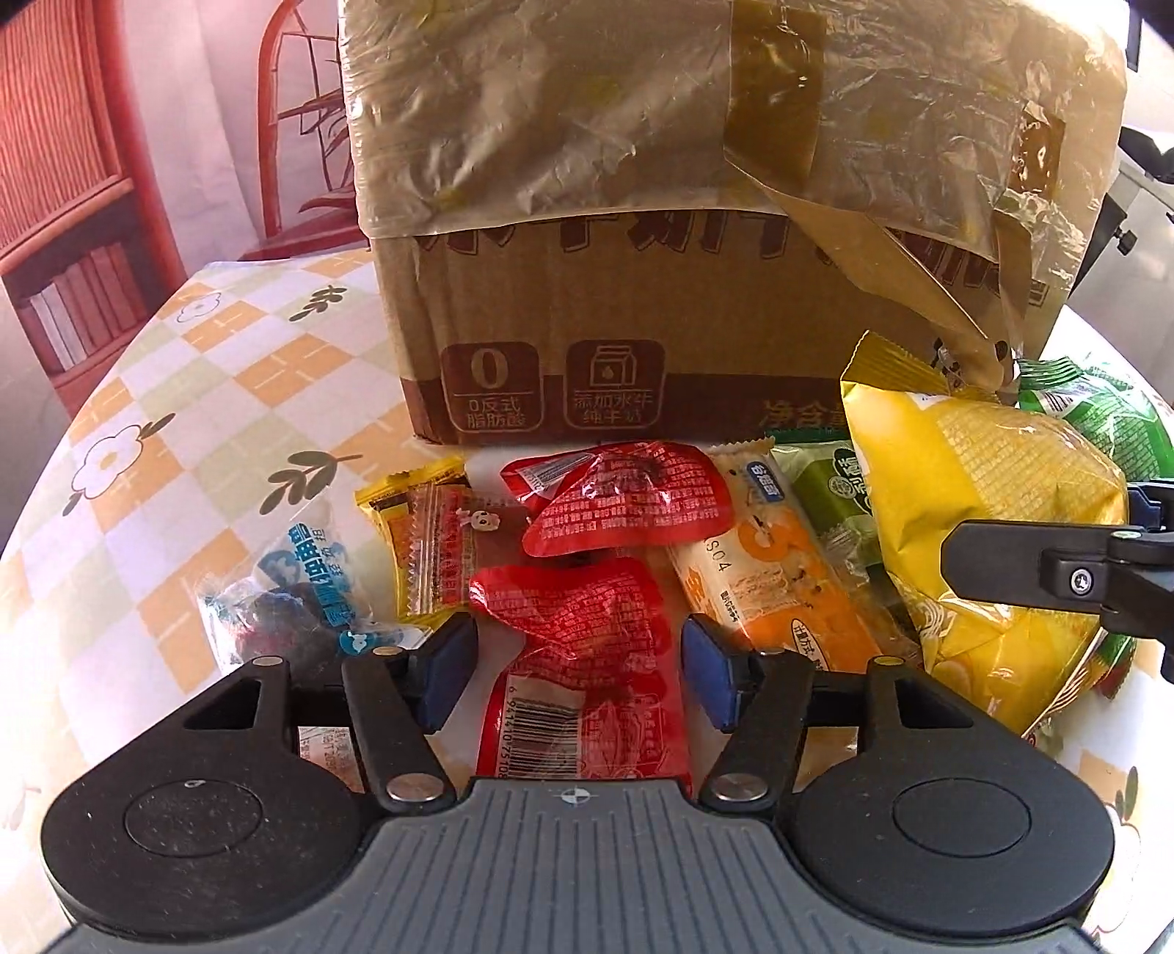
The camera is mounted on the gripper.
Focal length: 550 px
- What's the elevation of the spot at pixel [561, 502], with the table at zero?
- around 25 mm
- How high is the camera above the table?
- around 153 mm
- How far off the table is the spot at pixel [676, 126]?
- around 127 mm
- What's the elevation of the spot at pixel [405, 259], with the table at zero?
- around 86 mm
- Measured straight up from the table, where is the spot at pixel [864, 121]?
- around 139 mm
